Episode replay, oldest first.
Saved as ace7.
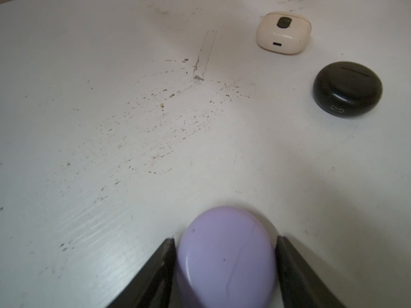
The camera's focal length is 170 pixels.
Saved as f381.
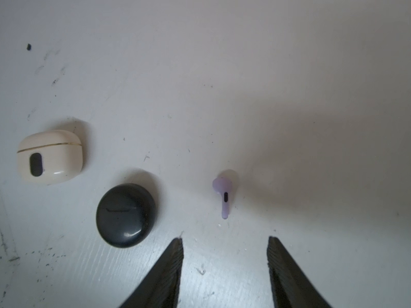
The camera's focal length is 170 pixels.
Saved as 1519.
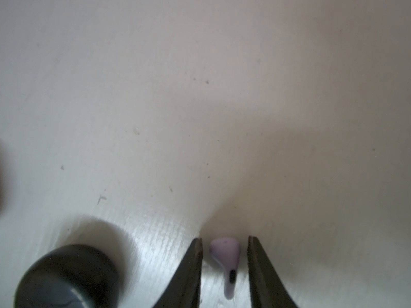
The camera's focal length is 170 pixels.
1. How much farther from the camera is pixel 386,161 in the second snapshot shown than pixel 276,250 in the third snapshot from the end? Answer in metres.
0.038
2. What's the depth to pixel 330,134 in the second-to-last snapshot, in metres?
0.138
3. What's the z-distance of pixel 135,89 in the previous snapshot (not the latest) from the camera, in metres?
0.179
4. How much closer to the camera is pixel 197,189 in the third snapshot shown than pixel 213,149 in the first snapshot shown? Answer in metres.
0.031
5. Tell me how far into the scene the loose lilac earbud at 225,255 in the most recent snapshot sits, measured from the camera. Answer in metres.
0.090
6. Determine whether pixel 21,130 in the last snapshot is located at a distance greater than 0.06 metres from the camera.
Yes.
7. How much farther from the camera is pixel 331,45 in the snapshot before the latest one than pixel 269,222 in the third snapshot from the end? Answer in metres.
0.040
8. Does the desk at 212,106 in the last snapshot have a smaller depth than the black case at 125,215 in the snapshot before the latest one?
Yes.
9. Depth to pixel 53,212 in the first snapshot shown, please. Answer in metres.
0.126
